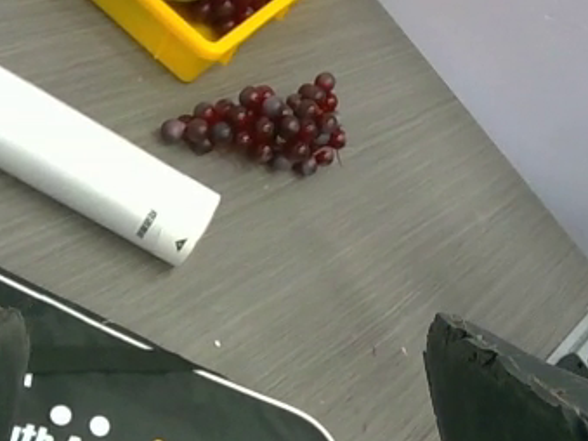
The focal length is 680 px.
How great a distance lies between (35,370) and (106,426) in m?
0.054

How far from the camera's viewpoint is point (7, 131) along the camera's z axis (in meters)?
0.462

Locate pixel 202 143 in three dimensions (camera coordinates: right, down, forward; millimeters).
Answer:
(-81, -67, 595)

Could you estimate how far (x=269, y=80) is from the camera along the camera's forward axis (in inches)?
28.25

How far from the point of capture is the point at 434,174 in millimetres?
783

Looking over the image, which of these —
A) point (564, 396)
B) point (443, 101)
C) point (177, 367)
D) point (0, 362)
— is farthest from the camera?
point (443, 101)

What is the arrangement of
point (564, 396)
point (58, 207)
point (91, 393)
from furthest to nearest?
point (58, 207)
point (91, 393)
point (564, 396)

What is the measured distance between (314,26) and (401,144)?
0.176 m

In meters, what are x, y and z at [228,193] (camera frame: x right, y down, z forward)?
(-0.059, -0.024, 0.604)

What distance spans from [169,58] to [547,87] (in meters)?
0.480

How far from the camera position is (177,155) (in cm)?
59.5

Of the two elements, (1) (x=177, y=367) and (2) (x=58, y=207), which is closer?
(1) (x=177, y=367)

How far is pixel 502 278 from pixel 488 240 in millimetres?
47

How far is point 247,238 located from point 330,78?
0.190 m

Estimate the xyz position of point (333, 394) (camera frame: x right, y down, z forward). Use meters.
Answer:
(0.032, 0.141, 0.551)

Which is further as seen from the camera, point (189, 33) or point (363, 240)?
point (363, 240)

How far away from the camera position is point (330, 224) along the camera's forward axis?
2.138ft

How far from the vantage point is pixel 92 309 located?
1.569 feet

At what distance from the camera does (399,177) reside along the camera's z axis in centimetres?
74.5

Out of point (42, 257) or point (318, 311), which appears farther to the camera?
point (318, 311)

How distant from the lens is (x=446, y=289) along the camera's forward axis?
692 millimetres

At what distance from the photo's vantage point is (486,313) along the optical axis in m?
0.705

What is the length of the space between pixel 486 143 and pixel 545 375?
0.802 m
